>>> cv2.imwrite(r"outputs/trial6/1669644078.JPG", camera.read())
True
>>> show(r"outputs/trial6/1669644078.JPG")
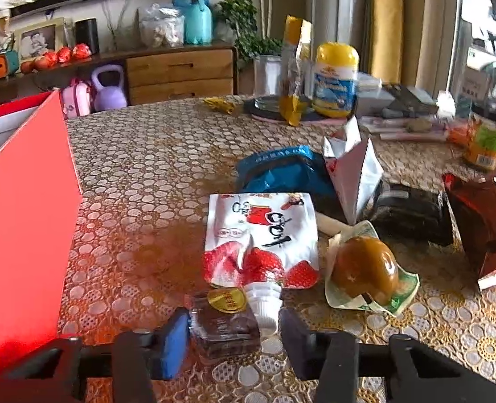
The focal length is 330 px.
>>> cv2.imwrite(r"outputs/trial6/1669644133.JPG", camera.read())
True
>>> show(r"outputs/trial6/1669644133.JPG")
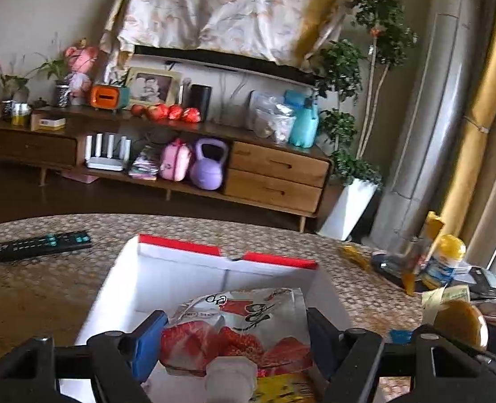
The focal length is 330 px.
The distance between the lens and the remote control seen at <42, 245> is 405 mm.
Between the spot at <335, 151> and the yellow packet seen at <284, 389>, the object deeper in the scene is the spot at <335, 151>.
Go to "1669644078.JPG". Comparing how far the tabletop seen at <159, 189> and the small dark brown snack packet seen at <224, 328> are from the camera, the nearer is the small dark brown snack packet.
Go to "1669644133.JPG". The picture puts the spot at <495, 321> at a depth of 497 mm.
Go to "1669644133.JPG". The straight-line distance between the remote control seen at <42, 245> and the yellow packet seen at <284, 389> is 375 mm.
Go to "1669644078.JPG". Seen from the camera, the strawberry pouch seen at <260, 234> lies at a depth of 195 mm.
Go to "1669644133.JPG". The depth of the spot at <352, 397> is 61 mm.
